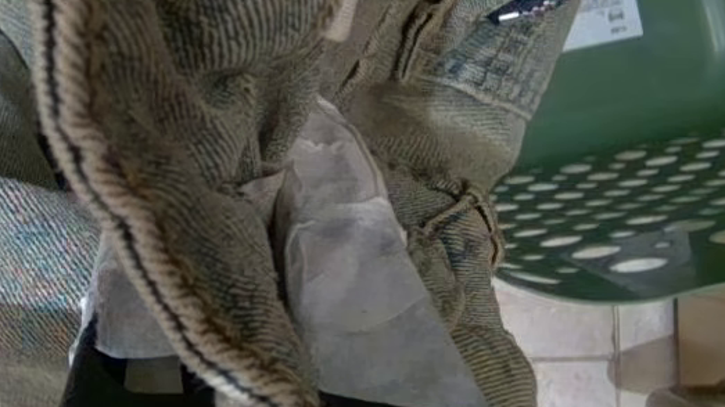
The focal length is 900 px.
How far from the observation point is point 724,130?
0.600 meters

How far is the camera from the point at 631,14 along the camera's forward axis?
628mm

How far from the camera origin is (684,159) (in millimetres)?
541

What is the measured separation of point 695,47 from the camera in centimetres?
63.8

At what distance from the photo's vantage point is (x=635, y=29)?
24.77 inches
